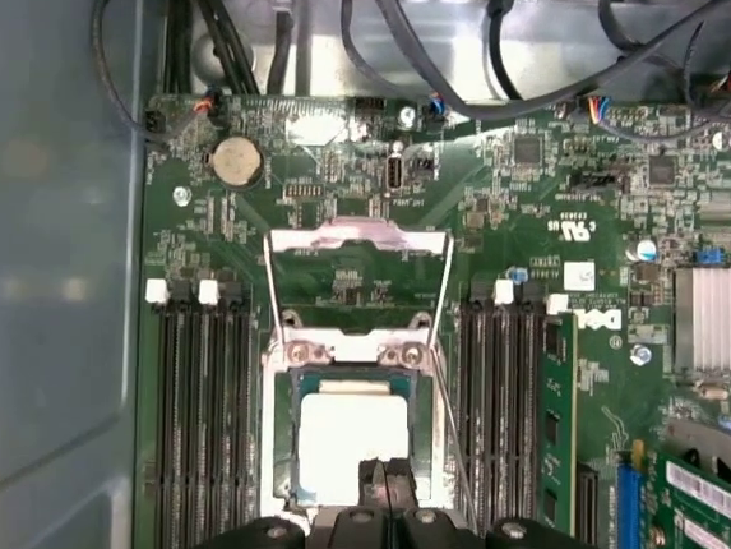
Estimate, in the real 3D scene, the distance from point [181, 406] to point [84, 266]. 7.1 cm.
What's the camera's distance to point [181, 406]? 20.6 cm.
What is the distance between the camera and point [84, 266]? 17.1 cm.
